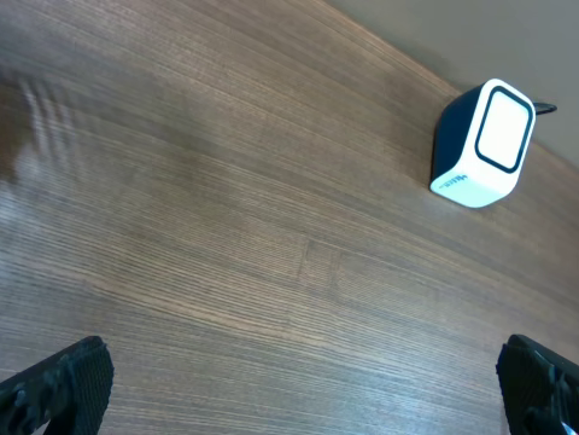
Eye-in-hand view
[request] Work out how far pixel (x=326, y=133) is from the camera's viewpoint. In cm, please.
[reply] 41.1 cm.
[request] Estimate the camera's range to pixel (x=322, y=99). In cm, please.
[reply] I'd estimate 41.9 cm.
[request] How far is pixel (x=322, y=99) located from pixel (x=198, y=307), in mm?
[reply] Estimated: 248 mm.
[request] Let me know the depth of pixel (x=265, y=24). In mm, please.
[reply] I'd say 410 mm.
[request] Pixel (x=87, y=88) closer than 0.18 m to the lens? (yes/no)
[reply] no
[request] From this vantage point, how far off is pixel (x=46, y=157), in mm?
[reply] About 296 mm.
